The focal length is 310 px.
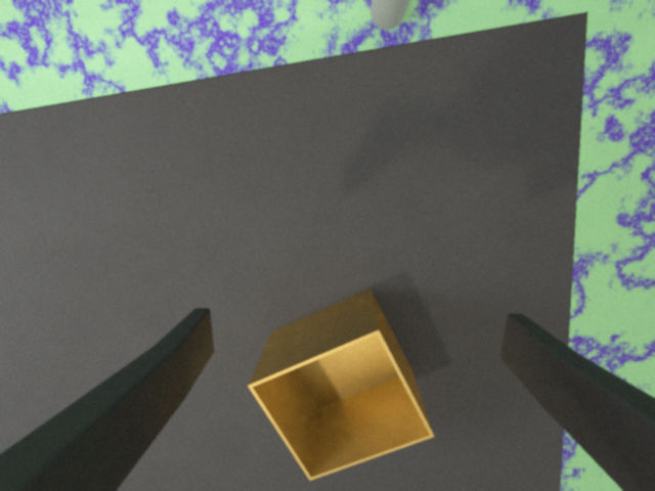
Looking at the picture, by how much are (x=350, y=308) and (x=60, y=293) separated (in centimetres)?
25.0

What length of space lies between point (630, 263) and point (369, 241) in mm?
1124

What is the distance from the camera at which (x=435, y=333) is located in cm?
25.8

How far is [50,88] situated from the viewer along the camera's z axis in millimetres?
897

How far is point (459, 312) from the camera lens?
9.91 inches

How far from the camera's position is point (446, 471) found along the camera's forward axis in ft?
0.959

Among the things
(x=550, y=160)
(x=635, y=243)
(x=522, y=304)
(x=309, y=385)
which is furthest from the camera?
(x=635, y=243)

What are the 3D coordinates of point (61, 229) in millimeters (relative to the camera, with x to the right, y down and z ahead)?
(-217, -13, 252)

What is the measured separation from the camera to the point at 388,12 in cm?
72.7

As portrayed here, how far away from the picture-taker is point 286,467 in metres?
0.302

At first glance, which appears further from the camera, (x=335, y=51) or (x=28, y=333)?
(x=335, y=51)

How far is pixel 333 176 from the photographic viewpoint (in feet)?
0.755

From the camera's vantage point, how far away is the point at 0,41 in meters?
0.872

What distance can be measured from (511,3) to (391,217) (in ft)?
2.992

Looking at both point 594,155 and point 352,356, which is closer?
point 352,356

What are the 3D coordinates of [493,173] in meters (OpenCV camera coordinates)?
(0.120, -0.052, 0.223)

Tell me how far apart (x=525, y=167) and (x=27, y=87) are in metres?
1.288
